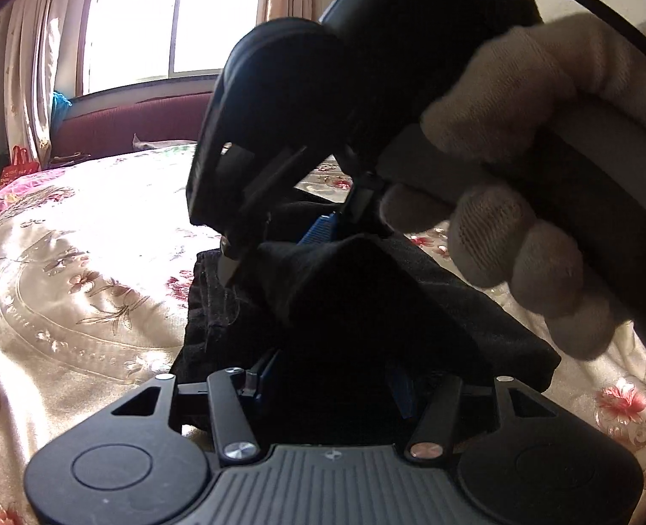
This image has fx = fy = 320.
Tell me how far into the scene the point at (239, 206) sits, measured from the camera. (in millimeters) Roughly is fine. Just the number. Answer: 133
Tell me how far into the scene the point at (118, 288) sits, measured from the camera. (in millimeters) Roughly is fine. Just the number. Answer: 252
Tell me how far into the scene the point at (138, 105) sits, measured from the camera. (in millimeters) Roughly is fine. Just the number. Answer: 1692
Tell me how far into the scene the point at (153, 113) sits, measured from the camera. (in millimeters) Roughly is fine. Just the number. Answer: 1750
Tell me how far into the scene the point at (428, 482) sits, measured from the camera. (in millimeters) Roughly is fine. Just the number. Answer: 47
Tell me how far into the scene the point at (68, 328) sits, measured from the camera. (in millimeters) Roughly is fine. Just the number. Answer: 200
